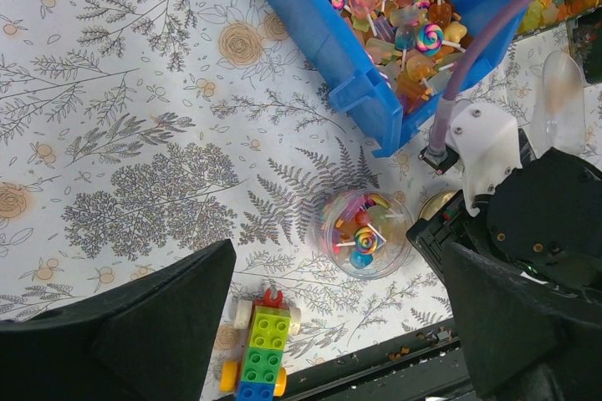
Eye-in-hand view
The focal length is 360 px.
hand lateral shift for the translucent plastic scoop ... right by 27cm
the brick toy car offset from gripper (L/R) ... left by 7cm
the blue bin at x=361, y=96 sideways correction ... right by 2cm
